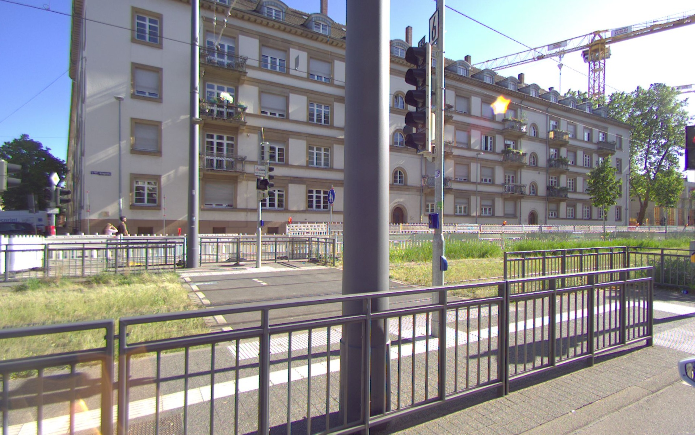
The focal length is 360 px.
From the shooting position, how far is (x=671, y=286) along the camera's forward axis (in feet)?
27.3

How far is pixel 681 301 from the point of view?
272 inches

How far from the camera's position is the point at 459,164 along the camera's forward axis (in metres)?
34.8

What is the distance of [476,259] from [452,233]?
475 cm

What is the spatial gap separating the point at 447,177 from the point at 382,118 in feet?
103

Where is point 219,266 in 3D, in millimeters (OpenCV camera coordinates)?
(-4326, 1467, 11819)

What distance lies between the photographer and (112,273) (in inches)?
360

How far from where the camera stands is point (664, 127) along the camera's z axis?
49.3 meters

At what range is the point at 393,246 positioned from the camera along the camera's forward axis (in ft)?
49.6

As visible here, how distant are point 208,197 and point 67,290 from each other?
16.7 m

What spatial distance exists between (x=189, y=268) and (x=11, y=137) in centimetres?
5113

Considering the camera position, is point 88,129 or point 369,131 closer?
point 369,131

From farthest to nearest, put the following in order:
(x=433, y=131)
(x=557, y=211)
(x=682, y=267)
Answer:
(x=557, y=211), (x=682, y=267), (x=433, y=131)

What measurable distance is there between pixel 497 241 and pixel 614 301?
14283 mm

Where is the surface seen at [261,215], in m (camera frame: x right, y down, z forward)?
(-6.19, -0.28, 24.91)

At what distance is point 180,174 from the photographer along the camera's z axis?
22409mm

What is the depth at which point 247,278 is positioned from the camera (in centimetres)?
932

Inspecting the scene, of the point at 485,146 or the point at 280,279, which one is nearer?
the point at 280,279

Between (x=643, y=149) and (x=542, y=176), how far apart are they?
25068mm

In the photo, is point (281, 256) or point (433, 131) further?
point (281, 256)

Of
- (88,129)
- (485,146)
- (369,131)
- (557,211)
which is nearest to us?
(369,131)

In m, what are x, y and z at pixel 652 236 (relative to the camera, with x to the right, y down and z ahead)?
(21.50, 1.13, 25.30)

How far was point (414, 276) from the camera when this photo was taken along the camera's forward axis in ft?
31.5
